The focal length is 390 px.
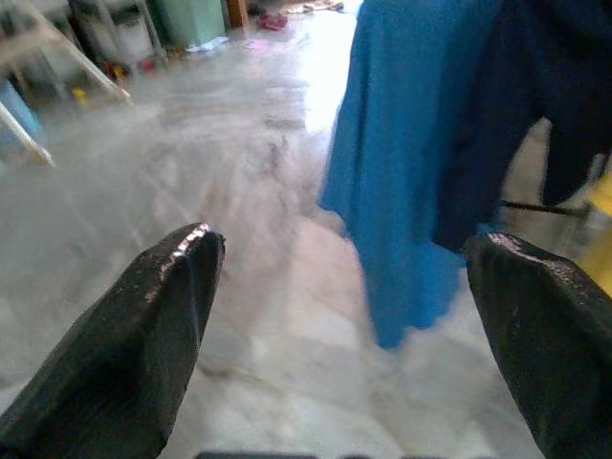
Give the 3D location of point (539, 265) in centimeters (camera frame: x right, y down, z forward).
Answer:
(4.4, 0.8, 7.2)

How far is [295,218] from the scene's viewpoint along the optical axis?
3.928ft

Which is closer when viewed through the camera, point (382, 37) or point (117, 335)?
point (117, 335)

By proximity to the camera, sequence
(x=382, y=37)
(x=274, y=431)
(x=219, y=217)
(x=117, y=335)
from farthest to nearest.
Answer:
(x=219, y=217) > (x=274, y=431) > (x=382, y=37) > (x=117, y=335)

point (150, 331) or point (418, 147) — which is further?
point (418, 147)

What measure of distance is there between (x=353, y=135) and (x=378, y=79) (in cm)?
7.6

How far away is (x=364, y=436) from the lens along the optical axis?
764mm

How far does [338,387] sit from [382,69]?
654 mm

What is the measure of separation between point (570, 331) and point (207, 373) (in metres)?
0.900

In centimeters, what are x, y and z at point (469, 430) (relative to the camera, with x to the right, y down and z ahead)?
(32.3, 40.9, 76.4)

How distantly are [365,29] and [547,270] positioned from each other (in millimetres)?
409

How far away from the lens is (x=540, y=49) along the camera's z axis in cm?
42.5

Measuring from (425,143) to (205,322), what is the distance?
0.477 m

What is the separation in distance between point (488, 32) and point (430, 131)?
0.131m

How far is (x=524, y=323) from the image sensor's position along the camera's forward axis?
0.076 metres

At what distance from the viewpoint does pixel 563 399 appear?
0.067 m

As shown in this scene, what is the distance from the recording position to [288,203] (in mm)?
1250

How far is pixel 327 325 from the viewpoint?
3.041 ft

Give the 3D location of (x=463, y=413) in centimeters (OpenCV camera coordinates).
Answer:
(32.1, 38.6, 78.7)

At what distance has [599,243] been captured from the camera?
30.54 inches

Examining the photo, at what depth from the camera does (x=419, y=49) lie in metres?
0.443

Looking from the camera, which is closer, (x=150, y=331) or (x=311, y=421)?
(x=150, y=331)

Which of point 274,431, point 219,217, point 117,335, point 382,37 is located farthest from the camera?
point 219,217
